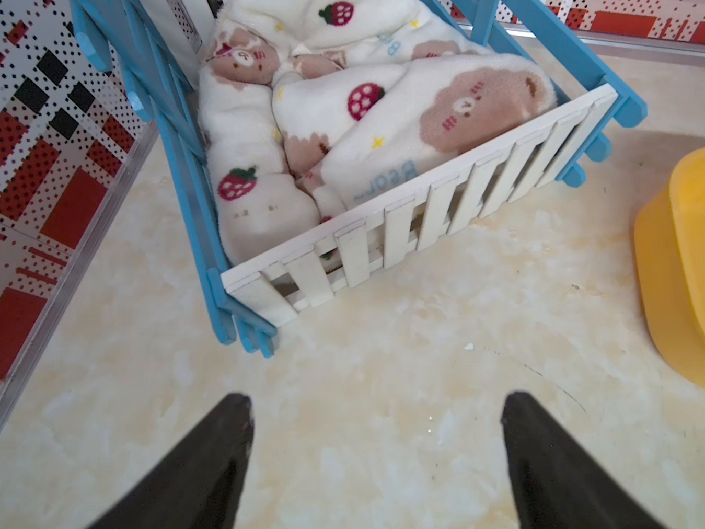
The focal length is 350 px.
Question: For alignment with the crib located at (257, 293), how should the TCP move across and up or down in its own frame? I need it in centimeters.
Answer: Left 6.7 cm / down 4.3 cm.

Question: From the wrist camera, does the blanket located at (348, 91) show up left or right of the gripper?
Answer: Left.

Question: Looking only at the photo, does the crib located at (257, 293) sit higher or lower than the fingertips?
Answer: Higher.

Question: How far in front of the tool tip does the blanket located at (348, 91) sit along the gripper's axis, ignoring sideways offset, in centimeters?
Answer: 22.7 cm.

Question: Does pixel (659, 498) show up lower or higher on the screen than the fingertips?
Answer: Lower.

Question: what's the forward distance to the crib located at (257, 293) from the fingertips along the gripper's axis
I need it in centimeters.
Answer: 10.2 cm.

